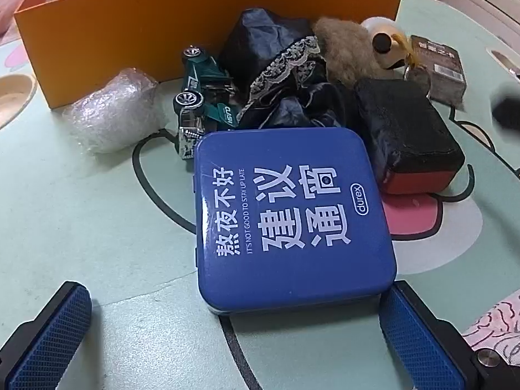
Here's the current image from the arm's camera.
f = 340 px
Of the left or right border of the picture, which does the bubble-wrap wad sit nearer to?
left
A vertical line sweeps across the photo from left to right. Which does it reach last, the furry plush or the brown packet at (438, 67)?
the brown packet
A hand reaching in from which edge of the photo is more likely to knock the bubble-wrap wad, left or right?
left
